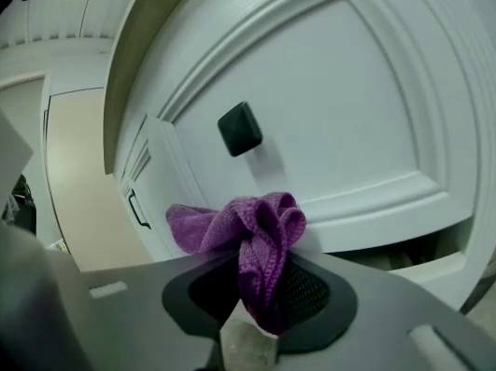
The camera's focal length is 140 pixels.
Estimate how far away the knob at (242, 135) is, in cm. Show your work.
Physical span ~ 3.0 cm
Edges: (230, 110), (249, 149)
Apparent span = sqrt((249 - 230)**2 + (149 - 110)**2) = 43 px
Depth = focal length * physical span / apparent span = 140 * 3.0 / 43 = 9.8 cm
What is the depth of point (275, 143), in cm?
9.8
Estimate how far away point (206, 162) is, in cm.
13.1
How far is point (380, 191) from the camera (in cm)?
7.7
